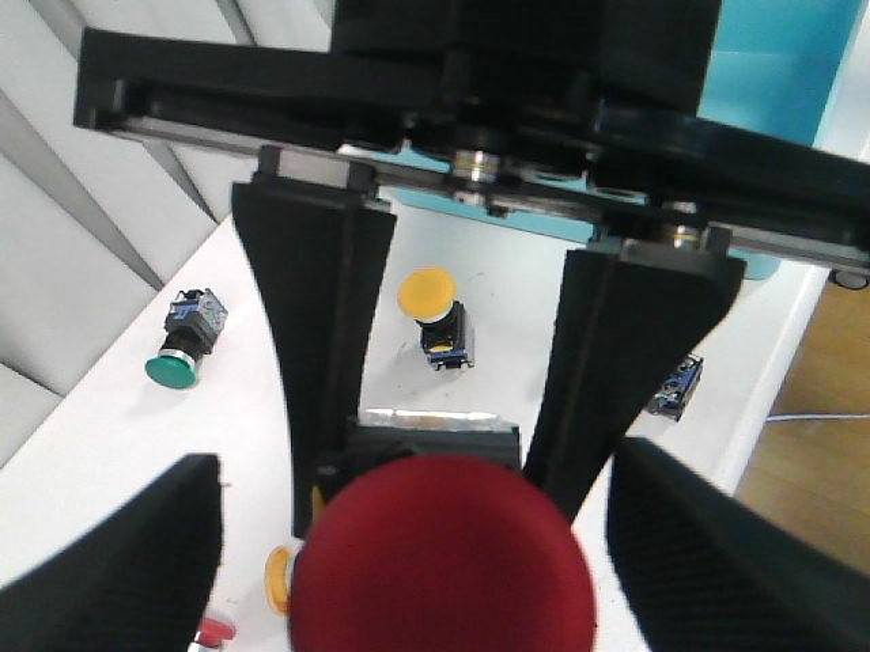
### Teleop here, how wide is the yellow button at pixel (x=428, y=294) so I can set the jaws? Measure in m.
In reality, the yellow button at pixel (x=428, y=294) is 0.036 m wide.

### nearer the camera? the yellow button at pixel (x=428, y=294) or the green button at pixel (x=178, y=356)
Between the yellow button at pixel (x=428, y=294) and the green button at pixel (x=178, y=356), the one that comes first in depth is the yellow button.

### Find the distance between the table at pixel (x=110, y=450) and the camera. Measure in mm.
Along the camera's viewing axis, the table at pixel (x=110, y=450) is 504 mm out.

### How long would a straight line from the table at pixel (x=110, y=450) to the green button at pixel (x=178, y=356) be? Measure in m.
The estimated distance from the green button at pixel (x=178, y=356) to the table at pixel (x=110, y=450) is 0.090 m.

